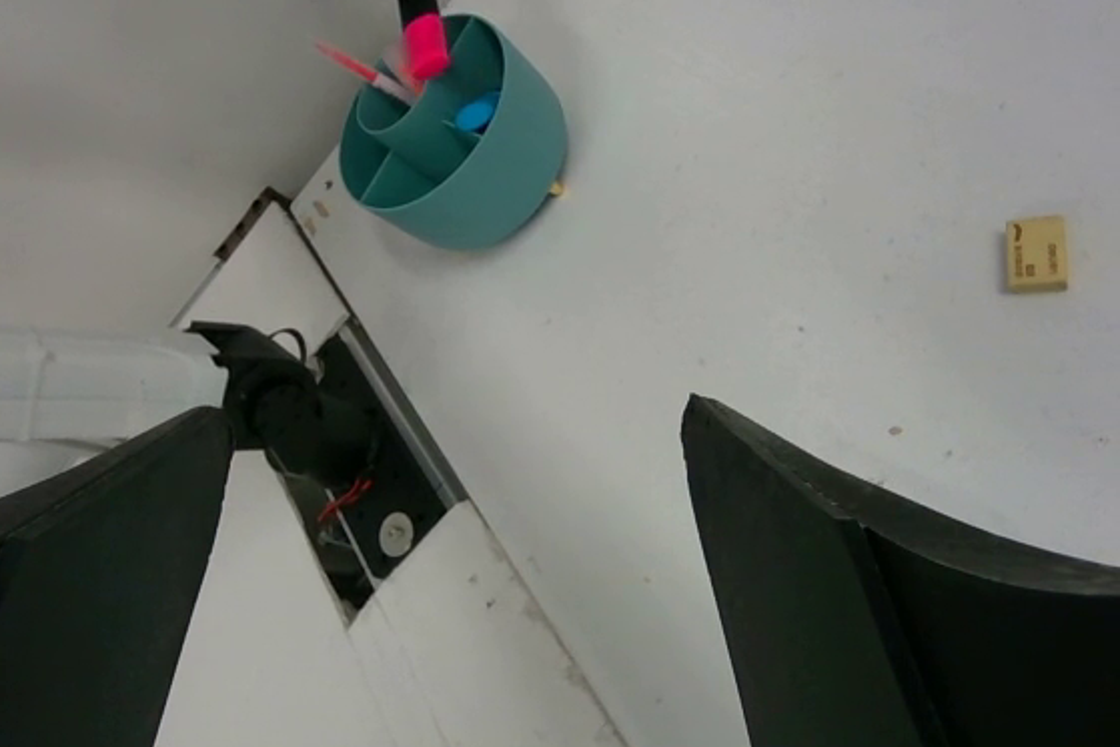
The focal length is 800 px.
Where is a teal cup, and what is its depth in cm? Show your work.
Location: (453, 187)
Edge pixels: (382, 218), (531, 69)
Apparent span = sqrt((531 - 382)**2 + (218 - 69)**2) = 211 px
True span ~ 13.5 cm
Distance from the camera = focal length * true span / apparent span = 800 * 13.5 / 211 = 51.2 cm
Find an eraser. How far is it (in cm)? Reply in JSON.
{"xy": [1032, 241], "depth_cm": 35.7}
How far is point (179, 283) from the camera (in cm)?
80.5
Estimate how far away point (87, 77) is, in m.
0.644
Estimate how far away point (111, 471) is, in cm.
10.7
